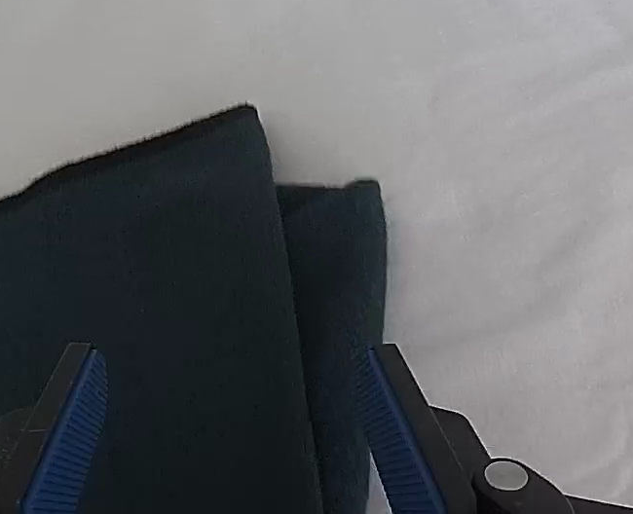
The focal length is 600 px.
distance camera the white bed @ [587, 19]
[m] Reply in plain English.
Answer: The z-distance from the camera to the white bed @ [587, 19] is 0.247 m.
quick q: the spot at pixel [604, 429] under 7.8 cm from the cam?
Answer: nope
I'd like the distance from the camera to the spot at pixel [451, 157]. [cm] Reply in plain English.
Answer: The z-distance from the camera to the spot at pixel [451, 157] is 22.6 cm.
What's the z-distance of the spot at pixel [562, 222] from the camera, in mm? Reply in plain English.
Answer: Relative to the camera, the spot at pixel [562, 222] sits at a depth of 196 mm.
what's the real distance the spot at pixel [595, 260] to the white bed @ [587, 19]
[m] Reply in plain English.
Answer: Going straight from the spot at pixel [595, 260] to the white bed @ [587, 19] covers 0.132 m.
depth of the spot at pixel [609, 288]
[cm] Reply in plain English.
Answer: The distance from the camera to the spot at pixel [609, 288] is 17.8 cm.
